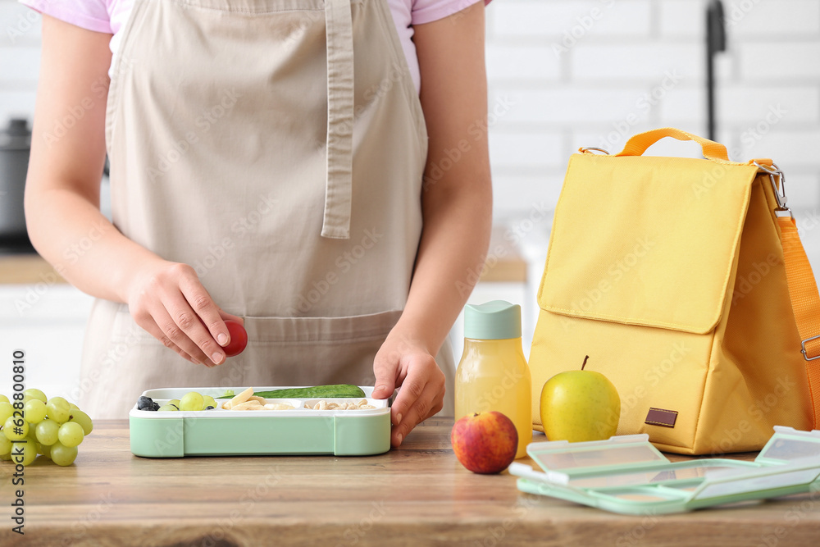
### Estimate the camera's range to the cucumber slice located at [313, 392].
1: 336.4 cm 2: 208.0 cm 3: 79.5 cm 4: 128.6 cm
4: 128.6 cm

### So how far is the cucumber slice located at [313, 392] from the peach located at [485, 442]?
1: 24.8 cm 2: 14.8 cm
1: 24.8 cm

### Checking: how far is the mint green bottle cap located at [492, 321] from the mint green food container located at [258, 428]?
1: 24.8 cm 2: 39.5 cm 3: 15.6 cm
1: 24.8 cm

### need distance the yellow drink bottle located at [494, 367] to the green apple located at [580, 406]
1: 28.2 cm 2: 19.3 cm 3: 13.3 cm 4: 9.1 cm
4: 9.1 cm

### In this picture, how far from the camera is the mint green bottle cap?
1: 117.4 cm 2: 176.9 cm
1: 117.4 cm

